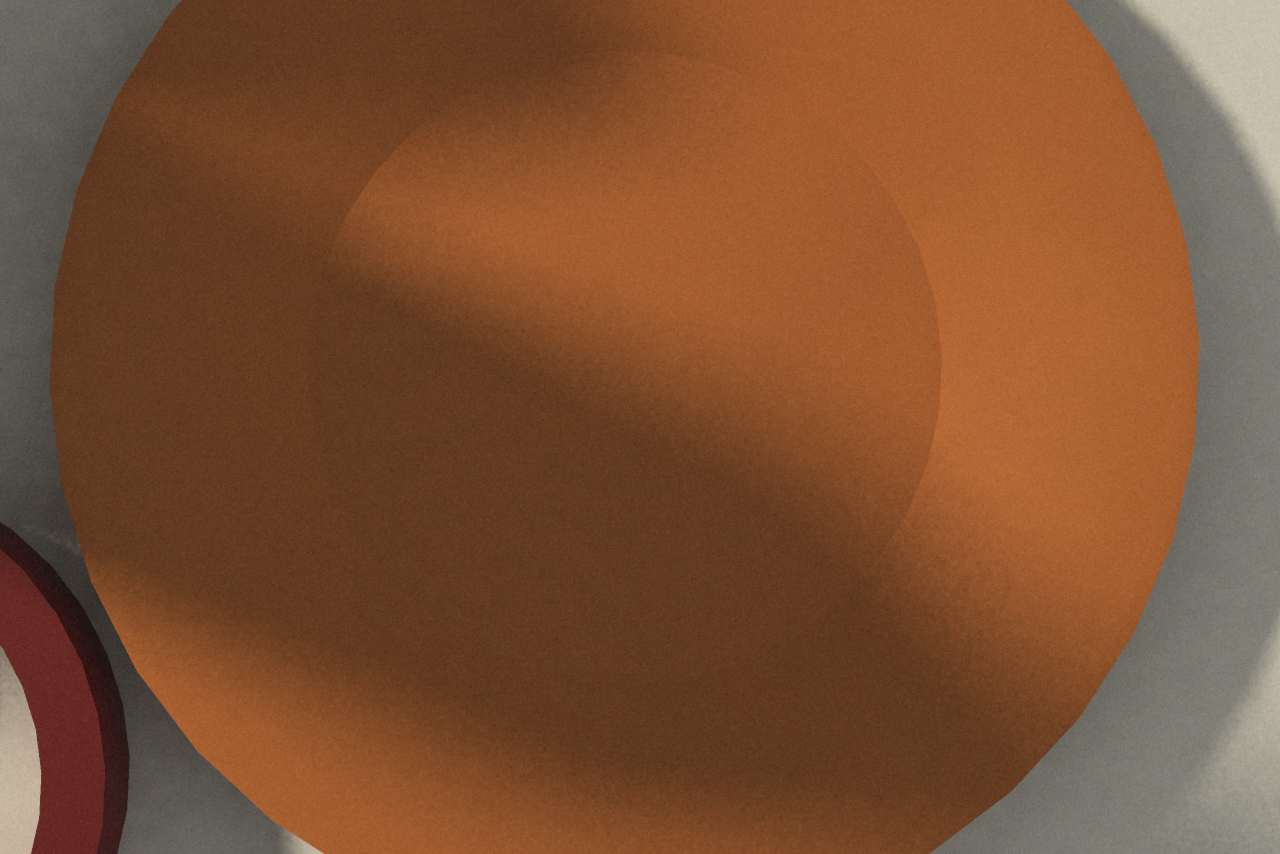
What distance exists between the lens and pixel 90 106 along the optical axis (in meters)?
0.525

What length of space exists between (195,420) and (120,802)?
6.1 cm

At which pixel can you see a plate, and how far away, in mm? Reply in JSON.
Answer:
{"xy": [624, 410], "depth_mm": 520}

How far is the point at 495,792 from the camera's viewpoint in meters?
0.512

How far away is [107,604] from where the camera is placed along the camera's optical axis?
0.507 meters

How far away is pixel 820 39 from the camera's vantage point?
517 millimetres

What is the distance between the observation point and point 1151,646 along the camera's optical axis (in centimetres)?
52.4

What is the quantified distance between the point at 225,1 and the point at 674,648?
12.2cm

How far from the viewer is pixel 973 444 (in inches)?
20.37

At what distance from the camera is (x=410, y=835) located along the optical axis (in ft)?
1.667

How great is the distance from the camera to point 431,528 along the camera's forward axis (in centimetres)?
52.0

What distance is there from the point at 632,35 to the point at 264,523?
9.5 centimetres

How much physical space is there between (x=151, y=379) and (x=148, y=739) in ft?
0.190

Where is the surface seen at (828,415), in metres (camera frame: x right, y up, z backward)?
(0.030, 0.002, -0.520)

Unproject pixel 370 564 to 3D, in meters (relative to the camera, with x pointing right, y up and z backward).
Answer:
(-0.042, -0.021, -0.520)
